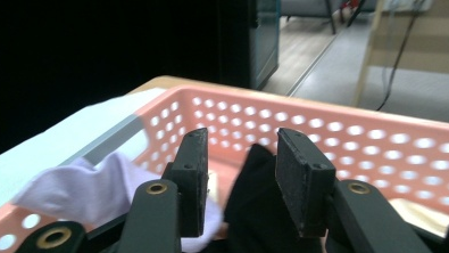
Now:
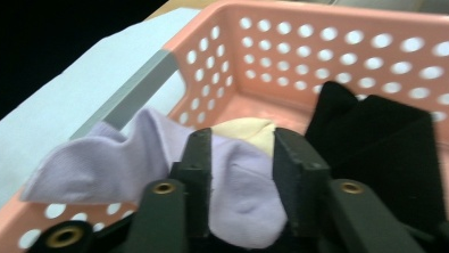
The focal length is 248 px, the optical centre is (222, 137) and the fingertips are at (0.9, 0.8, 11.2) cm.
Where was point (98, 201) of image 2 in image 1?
[67, 216]
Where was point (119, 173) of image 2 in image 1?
[87, 196]
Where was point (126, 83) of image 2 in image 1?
[103, 134]
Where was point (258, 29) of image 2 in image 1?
[205, 105]
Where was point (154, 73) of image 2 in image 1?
[124, 129]
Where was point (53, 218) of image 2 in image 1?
[29, 228]
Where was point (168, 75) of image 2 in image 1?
[135, 132]
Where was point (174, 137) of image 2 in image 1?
[135, 176]
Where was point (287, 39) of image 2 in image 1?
[225, 113]
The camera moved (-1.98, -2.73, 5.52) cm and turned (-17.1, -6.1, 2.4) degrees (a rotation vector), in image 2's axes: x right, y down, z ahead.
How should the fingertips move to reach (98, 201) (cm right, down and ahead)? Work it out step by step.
Match in image 1: (67, 216)
Lens distortion: small
Without the rotation = (67, 216) rotated by (17.1, 6.1, -2.4) degrees = (110, 142)
Shift in y = 142 - 201 = -59 px
Pixels from centre = 142 - 137 = 5 px
Depth = (focal length × move down - pixels from centre × move ahead) / shift = (248 × (-2.73) - 5 × 5.52) / (-59) = (-677.04 - 27.6) / (-59) = -704.64 / (-59) = 11.9 cm
Right of the camera = (x - centre x) × depth / focal length = (98 - 222) × 11.9 / 248 = -6.0 cm
Down from the camera = (y - centre y) × depth / focal length = (201 - 137) × 11.9 / 248 = 3.1 cm
From the fingertips = (right, down, depth) - fingertips = (-6.0, 3.1, 11.9) - (0.9, 0.8, 11.2) = (-6.9, 2.3, 0.7) cm
Would closing now pinch that exact spot? no
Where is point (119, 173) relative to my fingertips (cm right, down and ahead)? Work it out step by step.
Match in image 1: (87, 196)
Lens distortion: small
Without the rotation = (87, 196) rotated by (17.1, 6.1, -2.4) degrees = (124, 124)
Shift in y = 124 - 173 = -49 px
Pixels from centre = 124 - 137 = -13 px
Depth = (focal length × move down - pixels from centre × move ahead) / shift = (248 × (-2.73) - (-13) × 5.52) / (-49) = (-677.04 - (-71.76)) / (-49) = -605.28 / (-49) = 12.4 cm
Right of the camera = (x - centre x) × depth / focal length = (119 - 222) × 12.4 / 248 = -5.2 cm
Down from the camera = (y - centre y) × depth / focal length = (173 - 137) × 12.4 / 248 = 1.8 cm
From the fingertips = (right, down, depth) - fingertips = (-5.2, 1.8, 12.4) - (0.9, 0.8, 11.2) = (-6.1, 1.0, 1.2) cm
Would closing now pinch that exact spot? no
